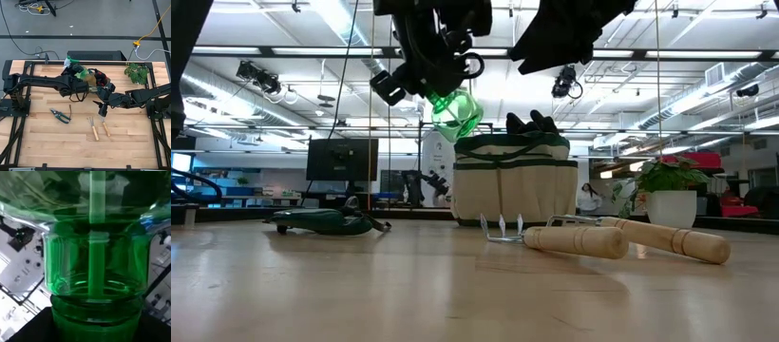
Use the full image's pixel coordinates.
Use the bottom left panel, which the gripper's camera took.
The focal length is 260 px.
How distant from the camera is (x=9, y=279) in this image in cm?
474.6

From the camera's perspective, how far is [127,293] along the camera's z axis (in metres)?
0.083

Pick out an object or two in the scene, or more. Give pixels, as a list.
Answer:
- clear green bottle [91, 225]

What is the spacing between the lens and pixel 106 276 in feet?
0.266

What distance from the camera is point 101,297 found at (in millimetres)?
81

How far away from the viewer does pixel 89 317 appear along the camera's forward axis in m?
0.081

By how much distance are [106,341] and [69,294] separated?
0.019 metres

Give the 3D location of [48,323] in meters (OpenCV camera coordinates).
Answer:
(-0.013, 0.023, 0.087)

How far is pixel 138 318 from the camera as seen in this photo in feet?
0.293

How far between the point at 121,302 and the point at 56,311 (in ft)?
0.070

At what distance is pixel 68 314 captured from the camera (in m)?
0.082

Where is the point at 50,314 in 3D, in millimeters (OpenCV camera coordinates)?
(-13, 21, 95)

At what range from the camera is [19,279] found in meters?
4.826
